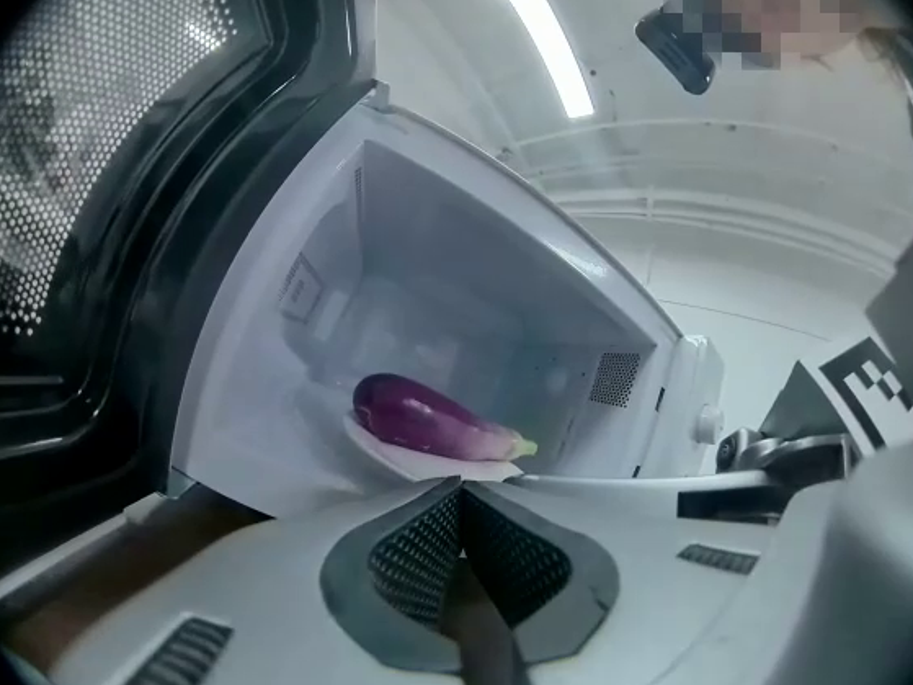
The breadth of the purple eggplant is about 38 mm.
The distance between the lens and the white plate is 151 mm.
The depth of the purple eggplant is 152 mm.
